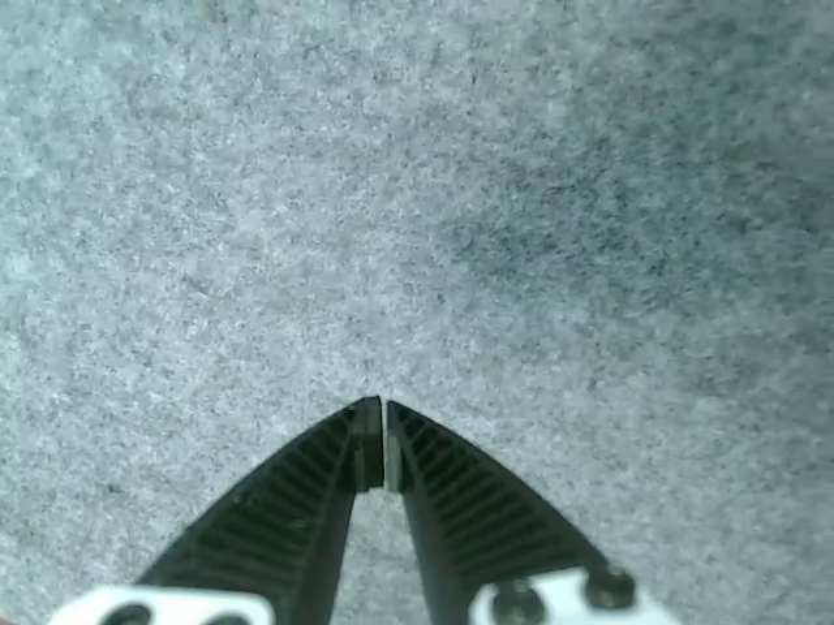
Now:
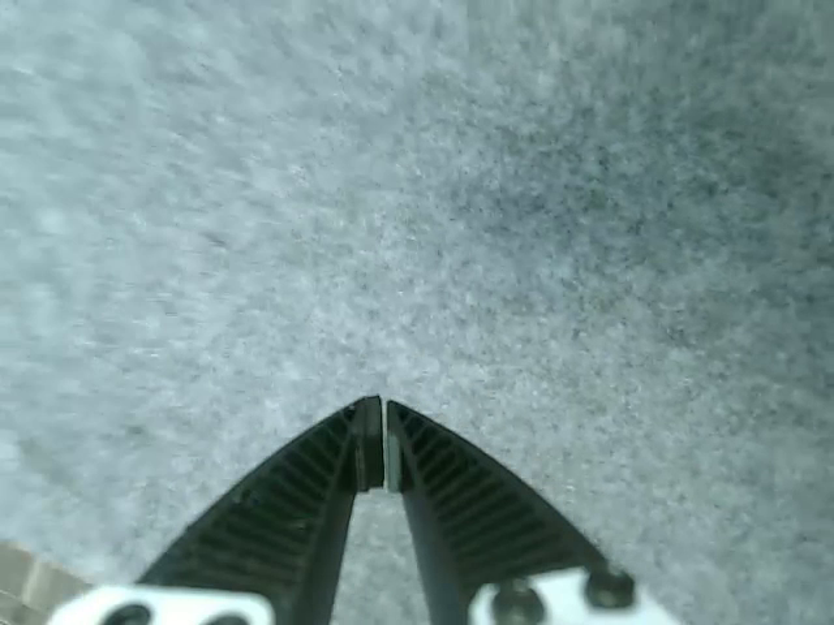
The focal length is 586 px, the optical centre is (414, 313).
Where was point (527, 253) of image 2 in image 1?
[537, 296]
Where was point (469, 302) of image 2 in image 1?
[474, 350]
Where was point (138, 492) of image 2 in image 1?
[116, 555]
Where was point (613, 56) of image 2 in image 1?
[631, 83]
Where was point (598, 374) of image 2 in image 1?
[618, 426]
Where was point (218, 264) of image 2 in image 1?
[199, 312]
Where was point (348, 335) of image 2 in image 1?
[341, 386]
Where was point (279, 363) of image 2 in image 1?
[266, 417]
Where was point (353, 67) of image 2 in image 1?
[344, 98]
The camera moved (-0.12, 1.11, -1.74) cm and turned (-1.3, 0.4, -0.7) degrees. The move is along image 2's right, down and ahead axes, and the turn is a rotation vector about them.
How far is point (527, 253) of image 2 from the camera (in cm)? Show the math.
Same point in image 1: (537, 296)
Lens distortion: small
Without the rotation = (537, 296) rotated by (1.3, -0.4, 0.7) degrees = (533, 284)
Disparity in y = 284 - 253 = 31 px
Pixels from centre = 284 - 313 = -29 px
Depth = (focal length * move down - pixels from centre * move ahead) / disparity = (586 * 1.11 - (-29) * (-1.74)) / 31 = (650.46 - 50.46) / 31 = 600 / 31 = 19.4 cm
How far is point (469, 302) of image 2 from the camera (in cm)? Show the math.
Same point in image 1: (474, 350)
Lens distortion: small
Without the rotation = (474, 350) rotated by (1.3, -0.4, 0.7) degrees = (469, 337)
Disparity in y = 337 - 302 = 35 px
Pixels from centre = 337 - 313 = 24 px
Depth = (focal length * move down - pixels from centre * move ahead) / disparity = (586 * 1.11 - 24 * (-1.74)) / 35 = (650.46 - (-41.76)) / 35 = 692.22 / 35 = 19.8 cm
